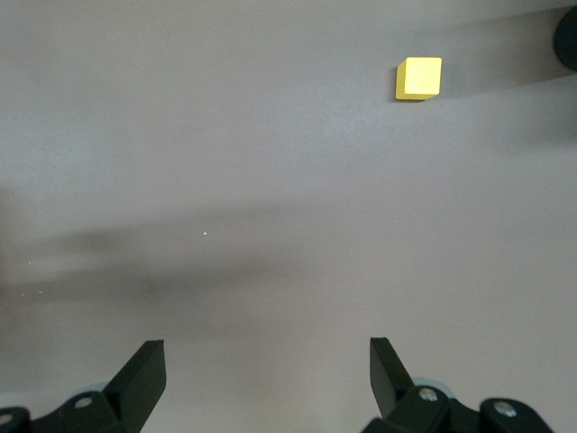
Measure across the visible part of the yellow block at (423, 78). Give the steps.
Physical size ≈ 6.0 cm
Edges: (397, 78), (440, 78)
Size in the image = 440 - 397 = 43 px
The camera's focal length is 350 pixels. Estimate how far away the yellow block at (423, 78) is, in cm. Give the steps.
Depth = focal length × physical size / size in the image = 350 × 6.0 / 43 = 48.8 cm
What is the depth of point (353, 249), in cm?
57.9
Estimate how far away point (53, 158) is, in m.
0.57
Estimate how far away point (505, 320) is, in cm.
59.1
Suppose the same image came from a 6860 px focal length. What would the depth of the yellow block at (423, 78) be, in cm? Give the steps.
Depth = focal length × physical size / size in the image = 6860 × 6.0 / 43 = 957.2 cm
